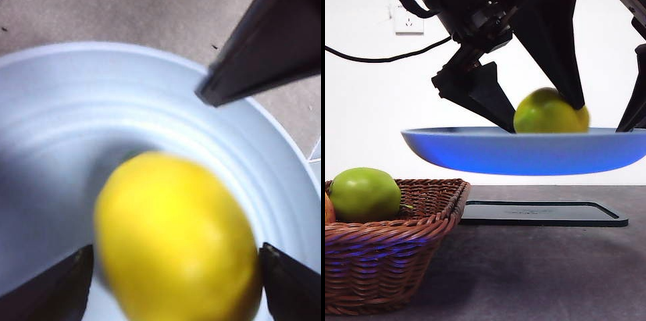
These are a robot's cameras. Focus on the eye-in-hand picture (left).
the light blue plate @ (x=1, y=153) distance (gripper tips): 5 in
